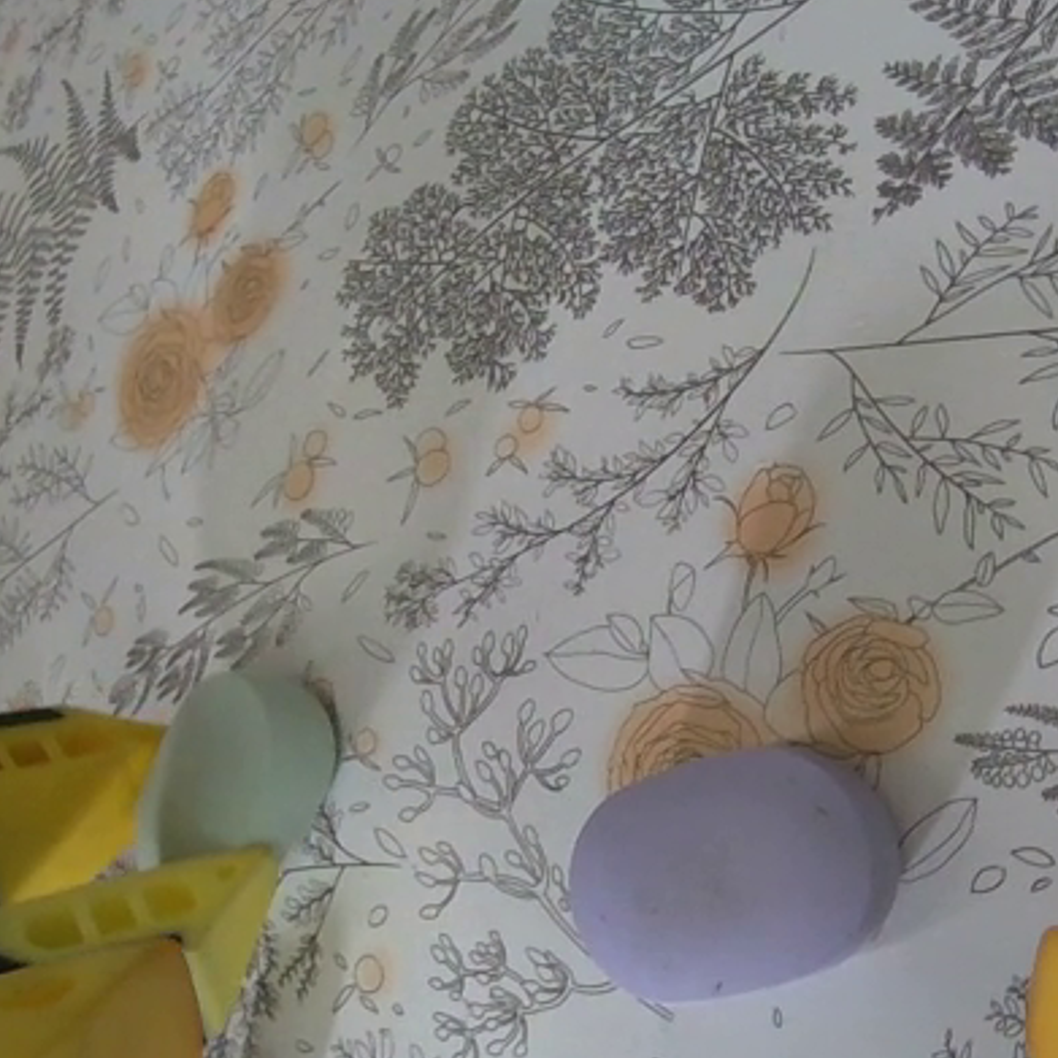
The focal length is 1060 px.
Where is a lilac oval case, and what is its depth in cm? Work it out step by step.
Pixel: (729, 875)
Opposite edges: (572, 913), (895, 833)
Size in the image = √((895 − 572)² + (913 − 833)²) = 333 px
Actual size ≈ 6.0 cm
Distance from the camera = focal length × actual size ÷ size in the image = 1060 × 6.0 ÷ 333 = 19.1 cm
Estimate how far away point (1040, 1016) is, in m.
0.093
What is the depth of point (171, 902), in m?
0.229
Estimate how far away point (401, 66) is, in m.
0.294
